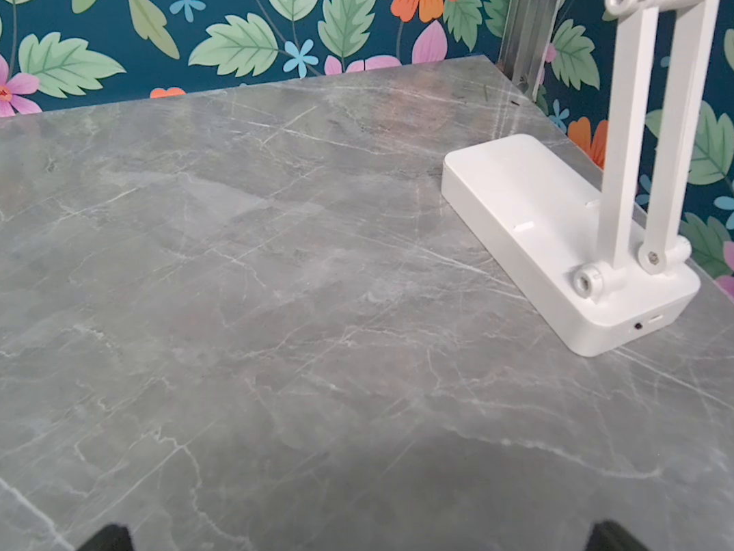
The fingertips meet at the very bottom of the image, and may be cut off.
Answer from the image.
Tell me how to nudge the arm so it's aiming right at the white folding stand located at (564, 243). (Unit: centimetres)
Right: 11.1 centimetres, up: 0.1 centimetres.
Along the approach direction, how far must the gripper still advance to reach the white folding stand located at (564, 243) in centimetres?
16.0 centimetres.
